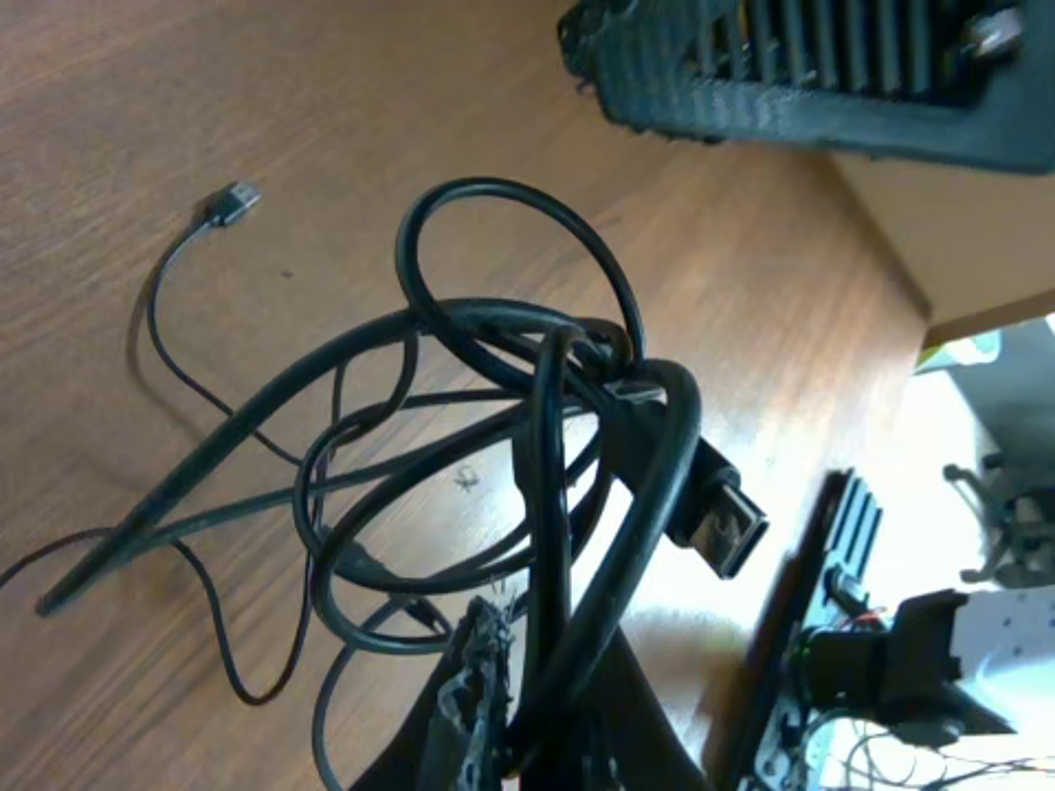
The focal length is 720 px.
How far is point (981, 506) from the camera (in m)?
2.58
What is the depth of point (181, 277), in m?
0.38
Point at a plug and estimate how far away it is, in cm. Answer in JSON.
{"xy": [229, 205], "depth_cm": 39.8}
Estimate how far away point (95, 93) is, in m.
0.38
